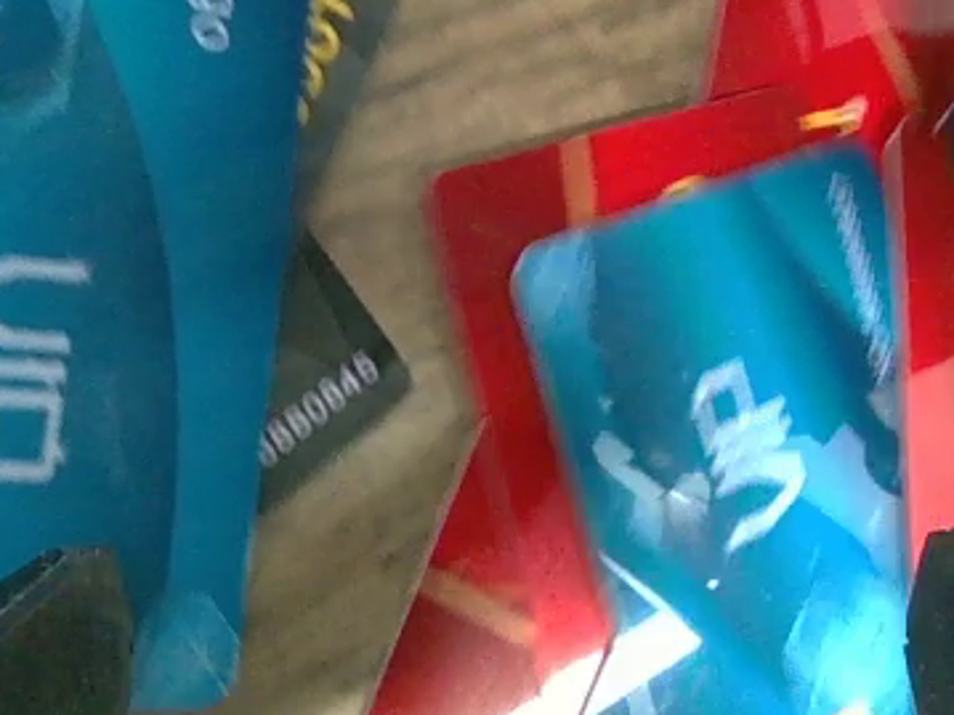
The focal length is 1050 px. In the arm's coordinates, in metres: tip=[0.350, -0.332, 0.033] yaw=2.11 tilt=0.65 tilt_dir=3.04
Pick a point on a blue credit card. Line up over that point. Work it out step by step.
Blue credit card: pixel (710, 338)
Going straight down, the gripper lands at: (442, 557)
Error right in the image ≈ 0.035 m
Error up in the image ≈ 0.023 m
Image right, in the arm's axes = (cos(yaw), sin(yaw)) = (cos(2.11), sin(2.11)) = (-0.513, 0.858)
Image up, in the arm's axes = (-sin(yaw), cos(yaw)) = (-0.858, -0.513)
Move = error right · image right + error up · image up = 0.035 · (-0.513, 0.858) + 0.023 · (-0.858, -0.513) = (-0.038, 0.018) m
Goal = tip + move = (0.350, -0.332) + (-0.038, 0.018) = (0.312, -0.314) m
Distance to move = √((-0.038)² + 0.018²) = 0.042 m
Lined up already (within 0.02 m)? 0.042 ≥ 0.02, so no
